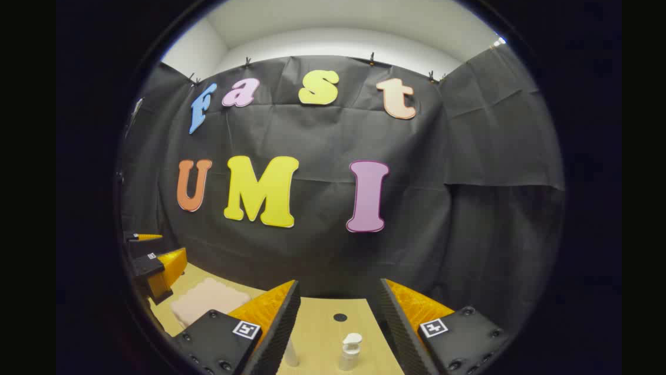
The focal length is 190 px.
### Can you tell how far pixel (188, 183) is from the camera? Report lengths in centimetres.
About 80.2 centimetres.

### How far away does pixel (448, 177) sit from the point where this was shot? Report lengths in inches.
About 33.3 inches.

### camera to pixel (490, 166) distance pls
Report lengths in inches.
About 24.5 inches.

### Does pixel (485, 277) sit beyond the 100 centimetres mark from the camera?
No.

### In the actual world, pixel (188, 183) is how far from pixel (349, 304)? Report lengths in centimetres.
About 104.2 centimetres.

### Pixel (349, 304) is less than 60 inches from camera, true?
Yes.

